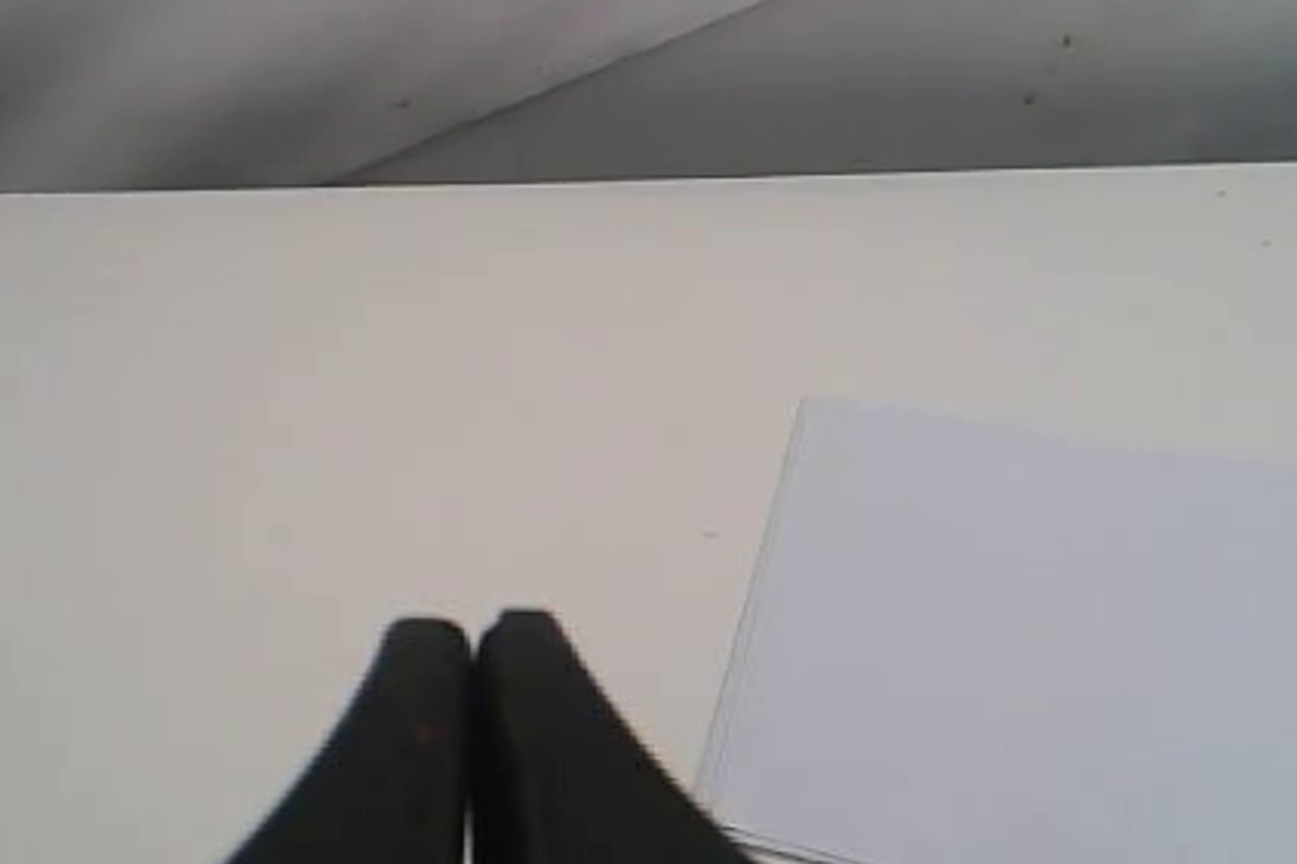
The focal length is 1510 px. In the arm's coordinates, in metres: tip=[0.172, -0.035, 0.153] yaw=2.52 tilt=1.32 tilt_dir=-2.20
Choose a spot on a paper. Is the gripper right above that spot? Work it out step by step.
Paper: pixel (1123, 693)
Spot straight below the gripper: below the image
Offset right in the image ~ 0.183 m
Offset up in the image ~ 0.213 m
Image right, in the arm's axes = (cos(yaw), sin(yaw)) = (cos(2.52), sin(2.52)) = (-0.813, 0.582)
Image up, in the arm's axes = (-sin(yaw), cos(yaw)) = (-0.582, -0.813)
Move = offset right * image right + offset up * image up = 0.183 * (-0.813, 0.582) + 0.213 * (-0.582, -0.813) = (-0.273, -0.067) m
Goal = tip + move = (0.172, -0.035) + (-0.273, -0.067) = (-0.101, -0.102) m
Distance to move = sqrt((-0.273)**2 + (-0.067)**2) = 0.281 m
Lined up (within 0.02 m)? 0.281 >= 0.02, so no
